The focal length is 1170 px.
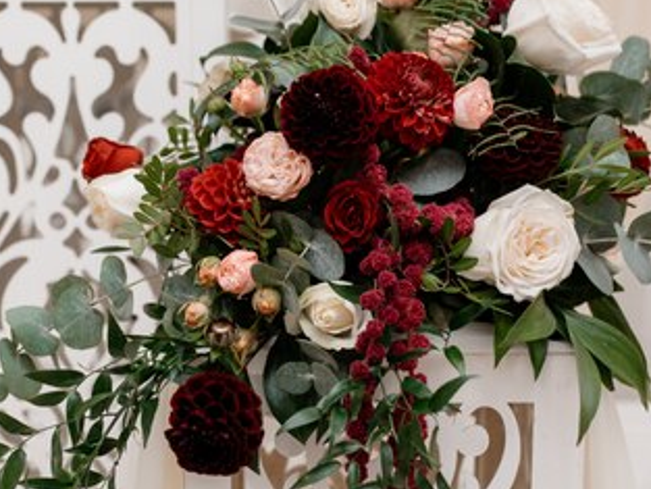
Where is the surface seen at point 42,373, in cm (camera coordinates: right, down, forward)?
(-23, 11, 96)

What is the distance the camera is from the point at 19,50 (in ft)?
4.07

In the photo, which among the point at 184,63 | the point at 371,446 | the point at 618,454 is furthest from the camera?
the point at 184,63

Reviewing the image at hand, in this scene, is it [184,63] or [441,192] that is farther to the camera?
[184,63]

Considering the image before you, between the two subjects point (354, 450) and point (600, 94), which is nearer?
point (354, 450)

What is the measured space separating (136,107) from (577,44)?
52cm

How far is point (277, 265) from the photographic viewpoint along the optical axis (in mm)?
914

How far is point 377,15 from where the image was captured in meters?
1.05

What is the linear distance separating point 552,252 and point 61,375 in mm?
406

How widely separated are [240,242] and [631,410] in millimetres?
1618

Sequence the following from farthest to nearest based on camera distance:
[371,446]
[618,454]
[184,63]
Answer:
[184,63], [618,454], [371,446]

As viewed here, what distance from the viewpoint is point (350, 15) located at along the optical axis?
3.26ft

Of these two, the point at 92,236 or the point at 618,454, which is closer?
the point at 618,454

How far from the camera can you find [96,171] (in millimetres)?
1023

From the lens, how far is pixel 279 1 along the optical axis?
1838mm

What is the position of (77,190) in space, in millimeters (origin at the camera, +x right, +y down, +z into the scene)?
(-275, -60, 1296)

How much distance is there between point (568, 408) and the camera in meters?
0.97

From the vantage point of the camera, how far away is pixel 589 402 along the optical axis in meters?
0.94

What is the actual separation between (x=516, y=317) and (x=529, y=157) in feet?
0.42

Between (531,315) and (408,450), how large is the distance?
15cm

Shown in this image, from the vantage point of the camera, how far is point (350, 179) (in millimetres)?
911

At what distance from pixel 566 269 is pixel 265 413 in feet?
0.88

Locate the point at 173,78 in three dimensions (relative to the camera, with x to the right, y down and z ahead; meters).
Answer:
(-0.16, -0.18, 1.25)
